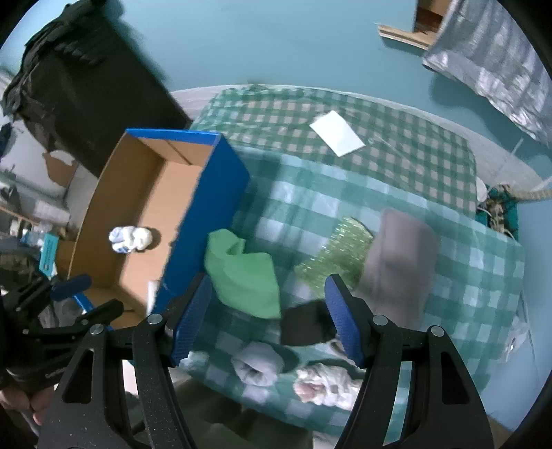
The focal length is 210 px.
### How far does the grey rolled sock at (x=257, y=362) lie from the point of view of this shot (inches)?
8.8

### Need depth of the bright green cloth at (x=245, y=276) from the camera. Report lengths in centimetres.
26.9

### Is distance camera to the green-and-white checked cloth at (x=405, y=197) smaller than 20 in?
yes

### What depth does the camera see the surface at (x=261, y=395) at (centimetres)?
23.7

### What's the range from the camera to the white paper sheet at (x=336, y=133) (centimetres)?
67.4

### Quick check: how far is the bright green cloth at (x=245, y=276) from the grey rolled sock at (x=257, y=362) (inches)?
4.5

